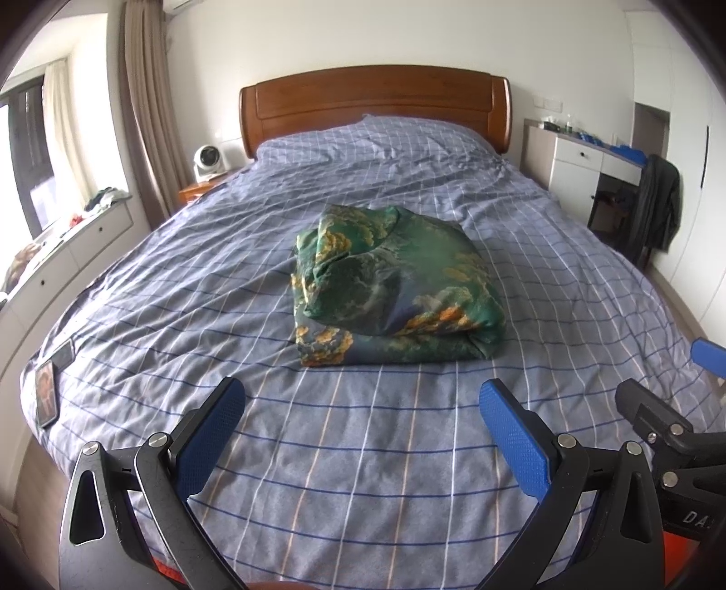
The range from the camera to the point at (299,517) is 0.20 m.
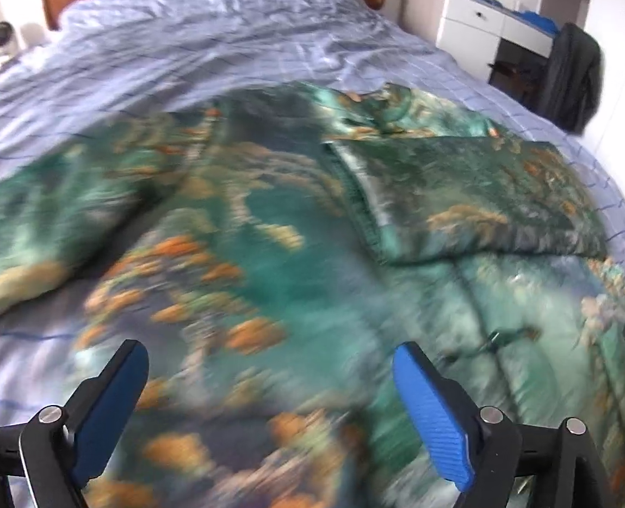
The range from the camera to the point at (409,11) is 1.57 m.
